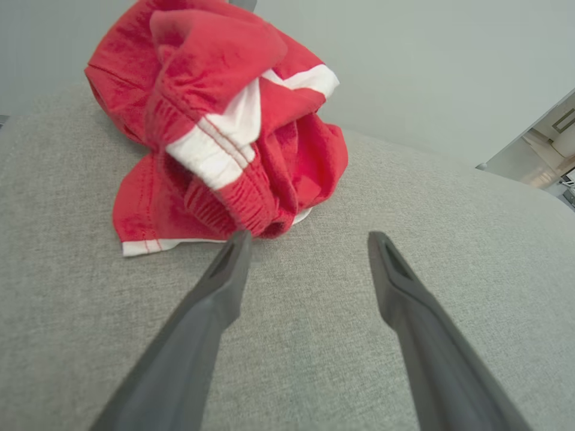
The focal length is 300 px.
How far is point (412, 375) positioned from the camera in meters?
0.068

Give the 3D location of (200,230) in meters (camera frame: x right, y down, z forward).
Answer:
(-0.046, 0.008, 0.156)

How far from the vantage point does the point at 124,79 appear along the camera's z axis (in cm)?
17.5

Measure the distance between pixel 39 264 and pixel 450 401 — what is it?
0.167 meters

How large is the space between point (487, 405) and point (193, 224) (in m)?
0.138

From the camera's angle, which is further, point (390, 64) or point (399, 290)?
point (390, 64)

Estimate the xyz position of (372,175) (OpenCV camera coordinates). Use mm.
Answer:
(83, -39, 284)

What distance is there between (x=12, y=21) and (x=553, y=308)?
0.729m

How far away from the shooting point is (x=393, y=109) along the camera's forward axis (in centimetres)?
69.3

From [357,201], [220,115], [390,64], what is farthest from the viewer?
[390,64]

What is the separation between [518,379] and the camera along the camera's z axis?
19.3 centimetres

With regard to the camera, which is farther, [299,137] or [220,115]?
[299,137]

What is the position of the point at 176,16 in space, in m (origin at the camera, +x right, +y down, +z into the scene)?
(-0.044, -0.080, 0.117)

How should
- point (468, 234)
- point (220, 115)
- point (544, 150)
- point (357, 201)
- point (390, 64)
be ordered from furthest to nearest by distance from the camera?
1. point (544, 150)
2. point (390, 64)
3. point (468, 234)
4. point (357, 201)
5. point (220, 115)

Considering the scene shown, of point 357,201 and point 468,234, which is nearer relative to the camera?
point 357,201

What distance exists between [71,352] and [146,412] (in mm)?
89

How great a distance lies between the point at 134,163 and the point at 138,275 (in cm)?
7.6

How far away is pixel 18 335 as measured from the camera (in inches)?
4.63

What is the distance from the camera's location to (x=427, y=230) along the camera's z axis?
0.256 metres

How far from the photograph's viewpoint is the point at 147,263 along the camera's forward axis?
0.147 meters

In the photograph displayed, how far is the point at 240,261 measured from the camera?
0.096 m

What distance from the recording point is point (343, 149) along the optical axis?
0.206 meters

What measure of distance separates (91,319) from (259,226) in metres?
0.082
